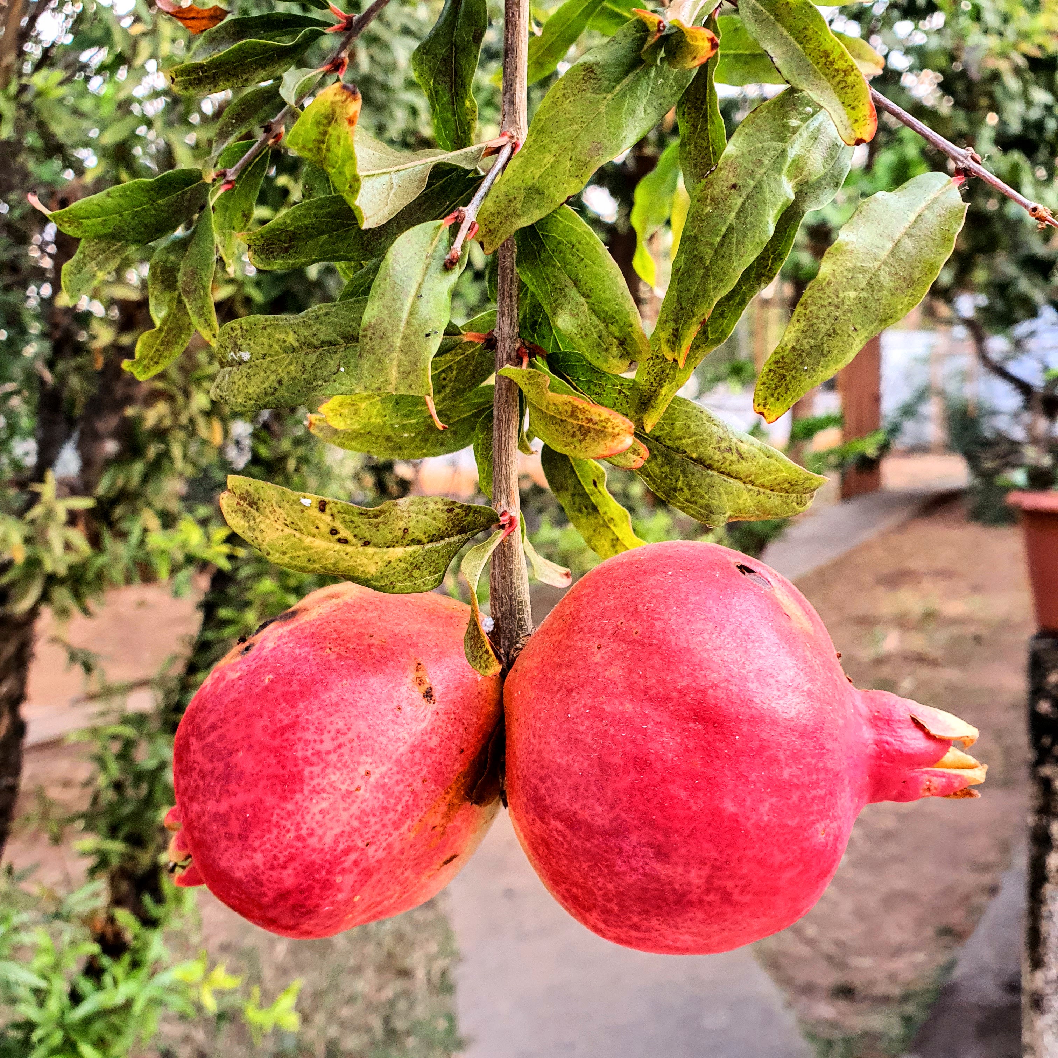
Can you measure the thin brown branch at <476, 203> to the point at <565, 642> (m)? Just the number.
0.096
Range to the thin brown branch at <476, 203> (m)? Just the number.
0.300
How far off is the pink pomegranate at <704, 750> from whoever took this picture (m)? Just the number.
0.291
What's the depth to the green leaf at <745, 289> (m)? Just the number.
0.304
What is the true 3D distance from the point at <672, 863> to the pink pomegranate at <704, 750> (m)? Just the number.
0.024
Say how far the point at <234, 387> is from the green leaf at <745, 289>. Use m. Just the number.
0.116
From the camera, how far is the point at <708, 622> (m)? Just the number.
0.303
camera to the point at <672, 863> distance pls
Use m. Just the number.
0.292
